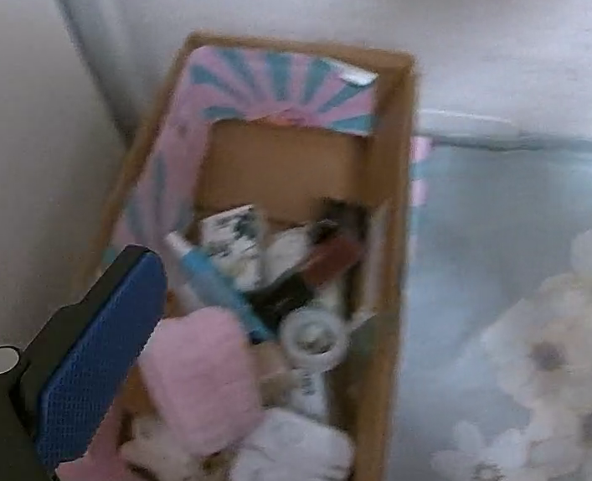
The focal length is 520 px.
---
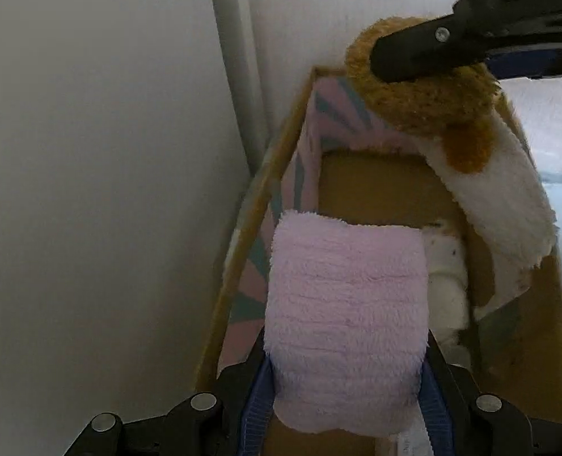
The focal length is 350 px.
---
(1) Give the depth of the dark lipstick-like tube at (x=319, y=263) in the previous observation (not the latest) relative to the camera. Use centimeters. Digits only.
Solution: 34.5
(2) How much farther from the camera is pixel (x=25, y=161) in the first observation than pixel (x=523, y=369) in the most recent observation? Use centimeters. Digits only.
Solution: 18.1
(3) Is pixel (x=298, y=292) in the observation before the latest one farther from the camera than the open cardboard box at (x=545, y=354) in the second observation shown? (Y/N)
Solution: Y.
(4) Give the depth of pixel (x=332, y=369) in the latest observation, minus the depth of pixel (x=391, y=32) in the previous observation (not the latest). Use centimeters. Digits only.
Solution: -21.5
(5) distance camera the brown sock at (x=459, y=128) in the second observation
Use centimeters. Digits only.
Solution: 10.9
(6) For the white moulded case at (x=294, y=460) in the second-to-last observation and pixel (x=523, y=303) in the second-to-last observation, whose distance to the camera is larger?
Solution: pixel (x=523, y=303) in the second-to-last observation
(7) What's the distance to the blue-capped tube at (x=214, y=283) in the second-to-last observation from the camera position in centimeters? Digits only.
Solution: 34.6
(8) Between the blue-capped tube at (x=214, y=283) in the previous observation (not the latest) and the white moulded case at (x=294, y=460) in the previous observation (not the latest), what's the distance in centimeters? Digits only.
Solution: 12.7
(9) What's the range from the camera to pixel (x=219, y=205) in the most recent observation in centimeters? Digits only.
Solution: 27.3
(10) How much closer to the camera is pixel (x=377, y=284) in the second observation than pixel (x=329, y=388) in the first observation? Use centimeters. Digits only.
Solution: 22.5
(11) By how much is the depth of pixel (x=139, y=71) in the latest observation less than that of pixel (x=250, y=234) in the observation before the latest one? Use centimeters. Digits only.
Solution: 21.9
